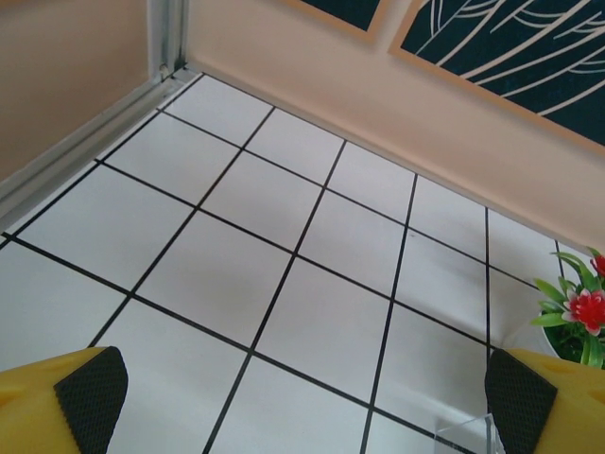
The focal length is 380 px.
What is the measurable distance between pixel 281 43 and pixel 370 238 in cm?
26.8

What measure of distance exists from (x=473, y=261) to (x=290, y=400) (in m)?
0.257

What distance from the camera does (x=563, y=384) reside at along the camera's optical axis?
7.1cm

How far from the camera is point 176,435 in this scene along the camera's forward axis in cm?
23.3

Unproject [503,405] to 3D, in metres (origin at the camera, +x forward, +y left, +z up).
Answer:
(0.087, -0.047, -0.041)

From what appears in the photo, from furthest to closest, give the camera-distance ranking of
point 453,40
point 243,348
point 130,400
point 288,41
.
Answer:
point 288,41 > point 453,40 > point 243,348 > point 130,400

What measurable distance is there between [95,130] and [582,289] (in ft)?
1.454

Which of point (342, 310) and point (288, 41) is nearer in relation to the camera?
point (342, 310)

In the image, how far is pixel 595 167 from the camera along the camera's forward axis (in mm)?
436

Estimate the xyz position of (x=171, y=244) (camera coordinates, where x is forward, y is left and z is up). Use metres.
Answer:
(0.314, 0.109, -0.013)

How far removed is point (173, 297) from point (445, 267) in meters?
0.271

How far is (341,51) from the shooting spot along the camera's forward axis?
1.451 ft

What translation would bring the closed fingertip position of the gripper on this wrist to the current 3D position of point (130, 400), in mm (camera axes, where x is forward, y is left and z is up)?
(143, 110, -75)

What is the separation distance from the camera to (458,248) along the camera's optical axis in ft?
1.358

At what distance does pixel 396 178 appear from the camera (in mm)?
458

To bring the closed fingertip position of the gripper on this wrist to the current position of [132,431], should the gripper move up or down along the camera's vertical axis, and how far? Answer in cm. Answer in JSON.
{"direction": "down", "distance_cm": 9.0}

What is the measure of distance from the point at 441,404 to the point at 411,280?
114 mm

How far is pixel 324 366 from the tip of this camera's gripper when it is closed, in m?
0.208

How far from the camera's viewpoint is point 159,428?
232 millimetres

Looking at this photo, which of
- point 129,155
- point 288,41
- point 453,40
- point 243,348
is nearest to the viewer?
point 243,348

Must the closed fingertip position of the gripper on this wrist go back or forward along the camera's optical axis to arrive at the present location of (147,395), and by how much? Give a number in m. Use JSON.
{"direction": "forward", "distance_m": 0.148}

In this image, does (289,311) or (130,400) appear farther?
(289,311)

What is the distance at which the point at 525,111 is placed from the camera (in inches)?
16.55

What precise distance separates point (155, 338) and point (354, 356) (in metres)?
0.153

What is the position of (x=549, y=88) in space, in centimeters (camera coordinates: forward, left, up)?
(39.8, -26.8, 15.1)

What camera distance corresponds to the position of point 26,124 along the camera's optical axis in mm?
334

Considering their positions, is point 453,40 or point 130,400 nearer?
point 130,400
